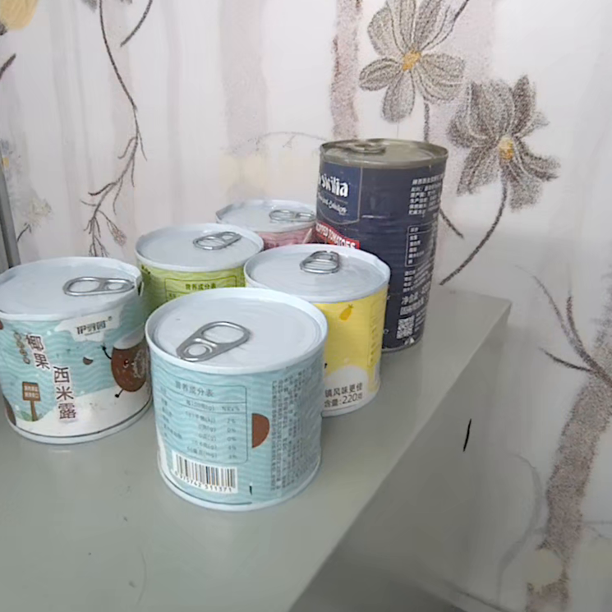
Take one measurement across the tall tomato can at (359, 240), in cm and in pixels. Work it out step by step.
Physical size ≈ 6.8 cm
Edges: (317, 236), (435, 250)
Size in pixels = √((435 − 317)² + (250 − 236)²) = 119 px
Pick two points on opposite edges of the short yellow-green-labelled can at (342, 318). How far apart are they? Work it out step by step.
Physical size ≈ 8.4 cm
Edges: (299, 245), (379, 381)
Size in pixels = √((379 − 299)² + (381 − 245)²) = 158 px
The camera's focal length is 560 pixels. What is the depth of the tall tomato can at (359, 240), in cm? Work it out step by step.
Distance from the camera = focal length × physical size ÷ size in pixels = 560 × 6.8 ÷ 119 = 32.0 cm
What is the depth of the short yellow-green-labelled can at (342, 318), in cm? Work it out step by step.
Distance from the camera = focal length × physical size ÷ size in pixels = 560 × 8.4 ÷ 158 = 29.8 cm
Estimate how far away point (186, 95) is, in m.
0.628
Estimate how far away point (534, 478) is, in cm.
56.5
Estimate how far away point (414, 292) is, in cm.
32.9
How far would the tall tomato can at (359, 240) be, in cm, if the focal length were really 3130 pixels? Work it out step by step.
Distance from the camera = focal length × physical size ÷ size in pixels = 3130 × 6.8 ÷ 119 = 178.9 cm
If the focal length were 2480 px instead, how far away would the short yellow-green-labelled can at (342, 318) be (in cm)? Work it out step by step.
Distance from the camera = focal length × physical size ÷ size in pixels = 2480 × 8.4 ÷ 158 = 131.8 cm
